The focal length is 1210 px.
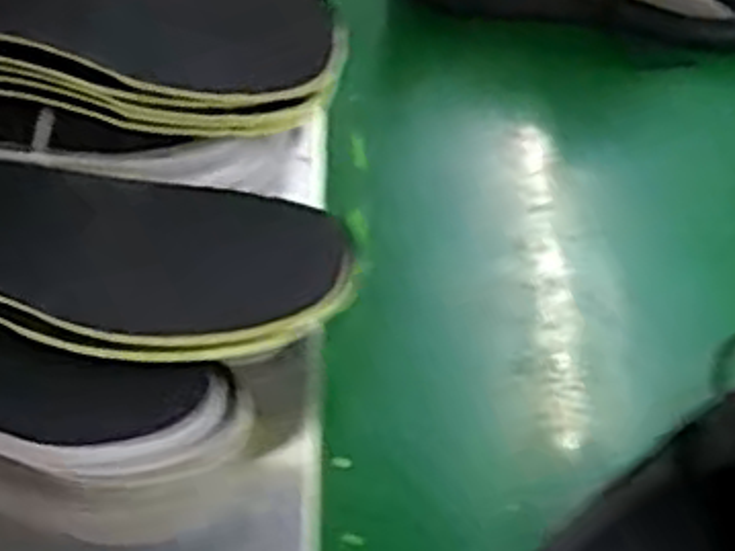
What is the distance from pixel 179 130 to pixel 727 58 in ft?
1.235

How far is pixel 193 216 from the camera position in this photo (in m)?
0.651

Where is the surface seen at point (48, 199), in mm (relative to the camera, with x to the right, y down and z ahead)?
(-169, -40, 645)

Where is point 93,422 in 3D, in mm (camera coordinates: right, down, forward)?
(-130, 70, 574)

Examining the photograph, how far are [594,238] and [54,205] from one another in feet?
1.065

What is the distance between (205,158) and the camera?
2.085 ft

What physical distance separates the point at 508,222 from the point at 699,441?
9.85 inches

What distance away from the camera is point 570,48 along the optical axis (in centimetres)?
80.2

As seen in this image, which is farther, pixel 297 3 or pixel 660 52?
pixel 660 52

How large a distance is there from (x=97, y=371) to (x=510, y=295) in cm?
24.3

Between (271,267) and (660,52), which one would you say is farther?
(660,52)

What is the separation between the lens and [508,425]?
657 millimetres

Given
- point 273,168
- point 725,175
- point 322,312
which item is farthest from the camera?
point 725,175

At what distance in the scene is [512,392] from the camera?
665 millimetres

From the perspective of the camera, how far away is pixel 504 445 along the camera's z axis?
65.0 cm

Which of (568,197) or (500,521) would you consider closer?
(500,521)

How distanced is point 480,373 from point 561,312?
2.47 inches

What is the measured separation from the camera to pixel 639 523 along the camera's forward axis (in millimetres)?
529

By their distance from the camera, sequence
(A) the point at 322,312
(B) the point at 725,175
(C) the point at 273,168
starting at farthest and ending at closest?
(B) the point at 725,175
(C) the point at 273,168
(A) the point at 322,312

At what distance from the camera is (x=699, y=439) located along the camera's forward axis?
1.663ft

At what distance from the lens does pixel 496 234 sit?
0.720 meters

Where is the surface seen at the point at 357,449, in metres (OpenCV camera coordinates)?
(-0.005, 0.094, 0.650)

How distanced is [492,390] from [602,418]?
0.062 meters
